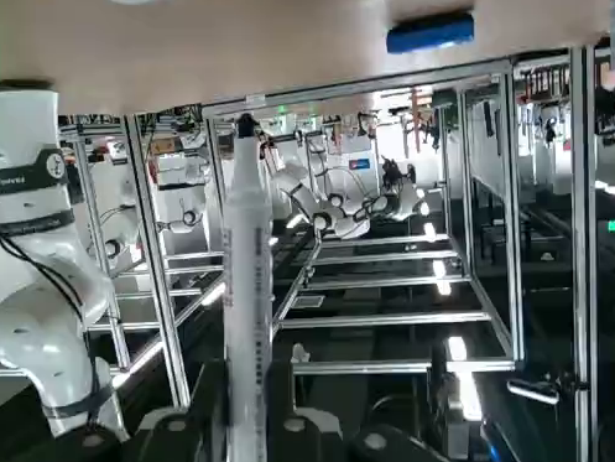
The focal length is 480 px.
Q: What's the distance from my viewpoint to the marker at (x=246, y=261)?
A: 13.5 cm
Q: Please determine how far apart the marker at (x=246, y=261) and the surface at (x=597, y=36) are.
A: 116.0 cm
Q: please estimate depth for the surface at (x=340, y=448)
A: 10.8 cm
Q: Depth of the surface at (x=206, y=404) from the viewer?
A: 11.9 cm
Q: Q: distance between the surface at (x=246, y=172) and the surface at (x=38, y=42)?
A: 42.9 cm
Q: Depth to the surface at (x=585, y=185), please.
A: 117.4 cm
